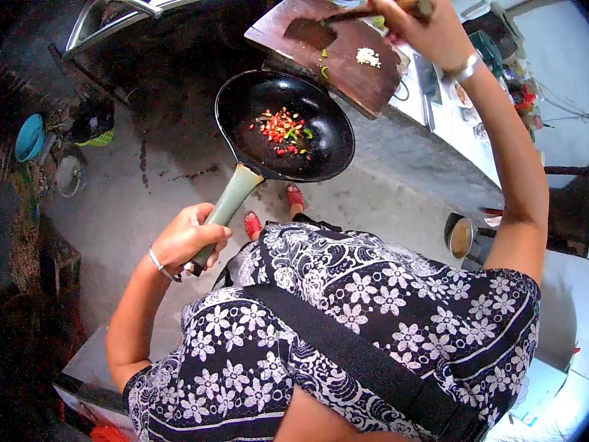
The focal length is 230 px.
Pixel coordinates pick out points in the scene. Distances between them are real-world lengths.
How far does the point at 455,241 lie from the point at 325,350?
186.4 cm

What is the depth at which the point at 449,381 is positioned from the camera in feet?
0.35

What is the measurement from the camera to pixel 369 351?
143 millimetres

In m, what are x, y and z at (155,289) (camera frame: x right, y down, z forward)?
(-0.167, 0.082, 0.224)

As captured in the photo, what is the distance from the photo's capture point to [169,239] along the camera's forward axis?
9.44 inches

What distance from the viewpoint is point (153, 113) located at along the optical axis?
1.12 m

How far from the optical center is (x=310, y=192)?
1382 mm

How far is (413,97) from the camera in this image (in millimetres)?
555

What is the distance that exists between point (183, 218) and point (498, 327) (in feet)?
1.20

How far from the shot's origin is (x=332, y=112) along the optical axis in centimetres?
54.4

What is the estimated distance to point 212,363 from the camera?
6.04 inches

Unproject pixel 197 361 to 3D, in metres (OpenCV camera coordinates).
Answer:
(-0.083, 0.119, 0.151)

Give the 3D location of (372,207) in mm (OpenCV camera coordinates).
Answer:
(519, -90, 1453)

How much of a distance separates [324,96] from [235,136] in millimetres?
257

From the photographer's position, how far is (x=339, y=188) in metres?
1.38

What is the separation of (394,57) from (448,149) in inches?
14.90

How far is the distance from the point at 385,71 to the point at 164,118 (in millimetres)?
1253

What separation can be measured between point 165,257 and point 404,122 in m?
0.72
